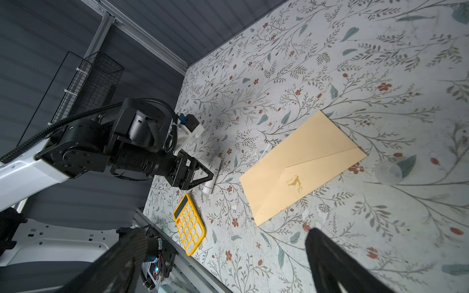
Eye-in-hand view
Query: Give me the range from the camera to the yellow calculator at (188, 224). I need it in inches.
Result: About 18.0 in
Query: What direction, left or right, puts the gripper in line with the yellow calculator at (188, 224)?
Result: Left
